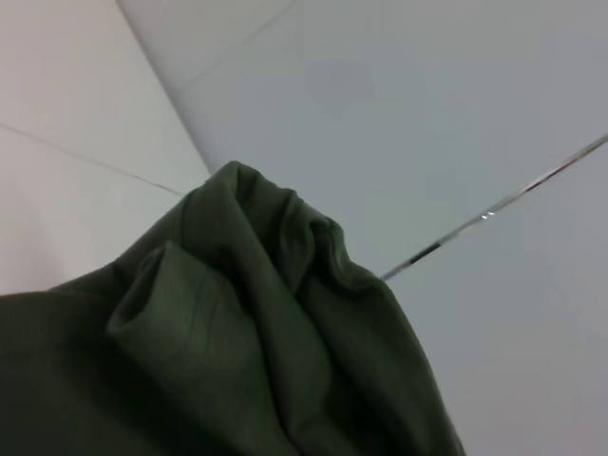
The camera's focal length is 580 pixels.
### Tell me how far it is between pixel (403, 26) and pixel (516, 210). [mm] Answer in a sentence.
I'd say 264 millimeters.

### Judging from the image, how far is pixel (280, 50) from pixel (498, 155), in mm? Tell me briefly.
310 millimeters

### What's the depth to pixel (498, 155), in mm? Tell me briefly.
About 661 millimeters.

